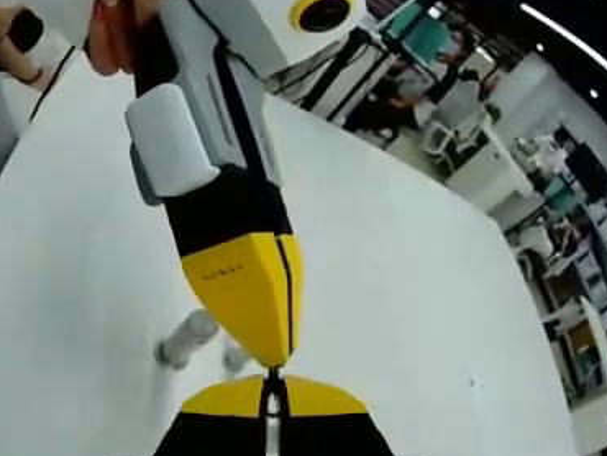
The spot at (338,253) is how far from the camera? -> 413mm
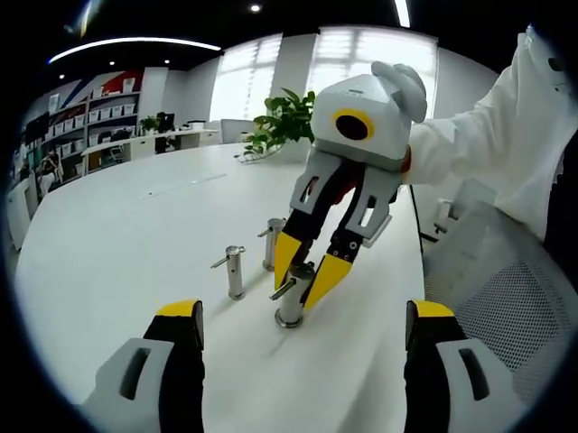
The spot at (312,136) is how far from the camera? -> 771mm
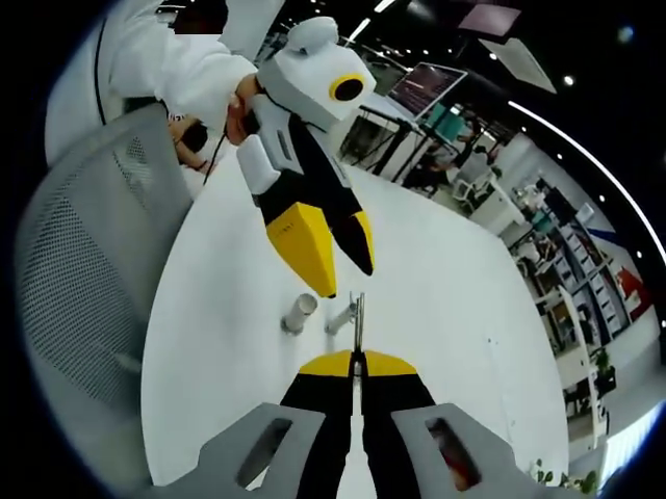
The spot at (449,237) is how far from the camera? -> 583mm
